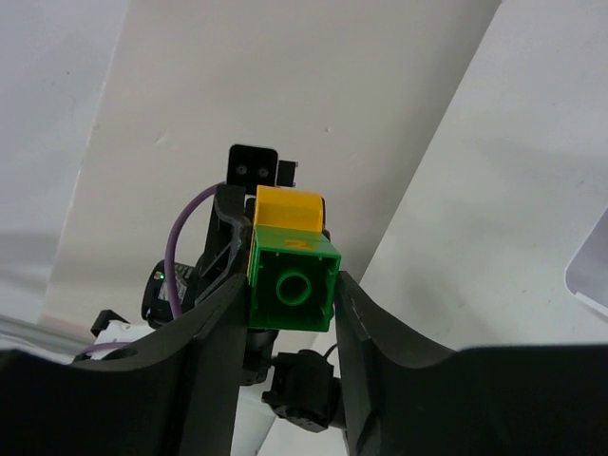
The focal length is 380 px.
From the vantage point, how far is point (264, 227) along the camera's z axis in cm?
16.6

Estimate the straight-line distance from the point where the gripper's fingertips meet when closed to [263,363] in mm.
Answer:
250

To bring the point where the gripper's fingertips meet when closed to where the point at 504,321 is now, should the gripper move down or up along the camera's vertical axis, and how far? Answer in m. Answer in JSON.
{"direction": "down", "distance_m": 0.068}

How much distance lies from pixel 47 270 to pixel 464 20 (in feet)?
3.052

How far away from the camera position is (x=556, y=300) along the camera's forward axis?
1.027ft

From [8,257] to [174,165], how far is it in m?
0.404

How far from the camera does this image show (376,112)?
0.691 metres

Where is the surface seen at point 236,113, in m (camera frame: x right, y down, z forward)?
(-0.123, -0.206, 0.660)

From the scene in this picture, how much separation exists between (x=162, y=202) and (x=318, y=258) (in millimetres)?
612

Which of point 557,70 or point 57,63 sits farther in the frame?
point 57,63

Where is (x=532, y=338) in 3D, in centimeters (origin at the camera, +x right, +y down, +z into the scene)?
(19.6, 9.4, 32.2)

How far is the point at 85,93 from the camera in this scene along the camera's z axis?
0.670 meters

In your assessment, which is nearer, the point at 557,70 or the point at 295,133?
the point at 557,70

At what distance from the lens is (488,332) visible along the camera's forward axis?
1.216ft

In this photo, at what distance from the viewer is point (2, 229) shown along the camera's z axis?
0.723 m

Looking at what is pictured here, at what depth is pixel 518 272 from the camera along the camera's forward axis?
36.3 centimetres

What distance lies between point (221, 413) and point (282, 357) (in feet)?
1.324

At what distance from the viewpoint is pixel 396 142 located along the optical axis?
0.711 m

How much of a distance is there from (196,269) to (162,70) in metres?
0.440

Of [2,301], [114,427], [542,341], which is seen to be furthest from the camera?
[2,301]

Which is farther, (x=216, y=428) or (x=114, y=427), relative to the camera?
(x=216, y=428)

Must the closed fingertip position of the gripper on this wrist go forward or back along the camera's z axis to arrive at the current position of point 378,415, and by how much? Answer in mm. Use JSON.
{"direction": "back", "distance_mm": 90}

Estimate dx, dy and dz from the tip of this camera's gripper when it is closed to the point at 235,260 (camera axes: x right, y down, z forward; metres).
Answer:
(-0.030, -0.004, 0.039)

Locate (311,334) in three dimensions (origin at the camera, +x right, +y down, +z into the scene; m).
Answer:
(0.012, 0.231, 0.832)

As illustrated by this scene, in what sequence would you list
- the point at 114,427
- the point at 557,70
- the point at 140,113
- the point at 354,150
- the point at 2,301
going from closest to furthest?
the point at 114,427 < the point at 557,70 < the point at 140,113 < the point at 354,150 < the point at 2,301

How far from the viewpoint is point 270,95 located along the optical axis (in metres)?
0.659

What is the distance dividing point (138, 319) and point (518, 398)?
81.7cm
